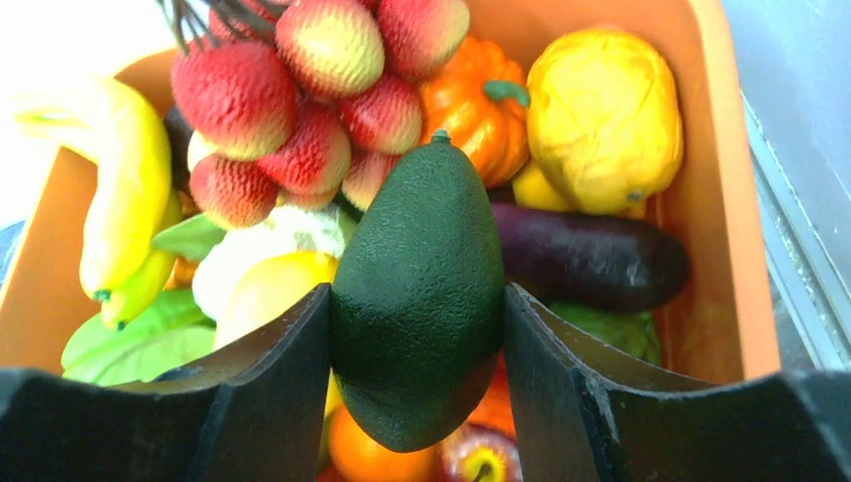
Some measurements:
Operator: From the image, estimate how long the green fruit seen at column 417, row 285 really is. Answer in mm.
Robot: ~94 mm.
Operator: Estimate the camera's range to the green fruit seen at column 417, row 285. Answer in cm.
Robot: ~12.1 cm.
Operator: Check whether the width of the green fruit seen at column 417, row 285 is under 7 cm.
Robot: Yes.
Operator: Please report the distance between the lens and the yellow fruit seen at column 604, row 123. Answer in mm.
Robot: ~168 mm.
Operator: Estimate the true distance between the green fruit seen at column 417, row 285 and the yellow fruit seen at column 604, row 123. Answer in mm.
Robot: ~104 mm.
